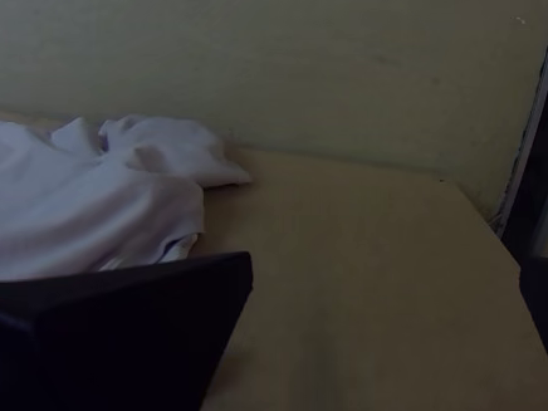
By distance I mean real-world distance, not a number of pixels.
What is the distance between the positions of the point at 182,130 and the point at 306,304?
0.891 feet

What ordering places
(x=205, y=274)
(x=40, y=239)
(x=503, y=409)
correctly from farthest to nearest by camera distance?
(x=40, y=239), (x=503, y=409), (x=205, y=274)

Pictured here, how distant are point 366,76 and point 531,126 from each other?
25.7cm

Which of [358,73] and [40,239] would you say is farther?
[358,73]

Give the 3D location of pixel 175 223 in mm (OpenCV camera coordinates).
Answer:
(-79, 15, 338)

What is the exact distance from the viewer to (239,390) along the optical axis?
228 mm

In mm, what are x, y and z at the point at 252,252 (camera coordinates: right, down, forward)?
(-19, 38, 353)

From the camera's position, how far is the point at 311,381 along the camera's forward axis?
23.8 cm

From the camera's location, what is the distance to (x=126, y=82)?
0.554 metres

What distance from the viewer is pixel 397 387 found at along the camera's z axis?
0.773 feet

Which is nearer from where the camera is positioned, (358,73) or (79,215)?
(79,215)

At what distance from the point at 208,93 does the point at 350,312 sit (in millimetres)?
365

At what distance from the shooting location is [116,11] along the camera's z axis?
514mm

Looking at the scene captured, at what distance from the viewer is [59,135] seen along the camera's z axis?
0.470 meters

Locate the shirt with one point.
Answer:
(0, 195)

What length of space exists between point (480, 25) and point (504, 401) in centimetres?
46.8

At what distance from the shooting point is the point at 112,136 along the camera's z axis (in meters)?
0.473

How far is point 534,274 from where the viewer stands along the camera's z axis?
9.1 cm
